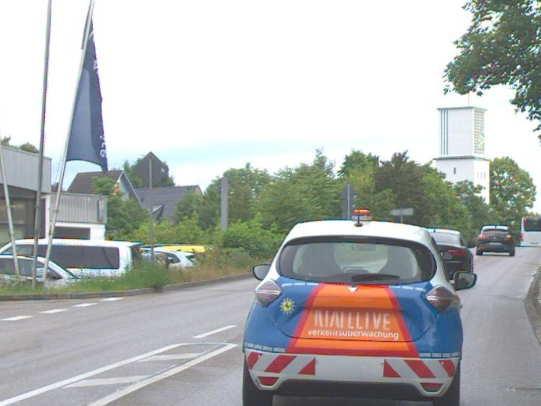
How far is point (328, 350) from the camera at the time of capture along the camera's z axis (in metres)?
17.7

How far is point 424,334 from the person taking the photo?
17675mm

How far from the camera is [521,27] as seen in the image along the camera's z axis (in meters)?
47.8

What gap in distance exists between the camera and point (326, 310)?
17.8 m

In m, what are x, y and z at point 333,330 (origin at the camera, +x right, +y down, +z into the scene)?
(0.47, 0.94, 17.76)

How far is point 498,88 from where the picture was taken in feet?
167

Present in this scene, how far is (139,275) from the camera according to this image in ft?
161

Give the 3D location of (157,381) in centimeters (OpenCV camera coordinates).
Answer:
(-105, 164, 2230)

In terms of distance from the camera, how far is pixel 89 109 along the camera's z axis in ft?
170

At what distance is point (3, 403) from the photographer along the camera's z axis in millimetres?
19333

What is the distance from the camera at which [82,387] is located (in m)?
21.4
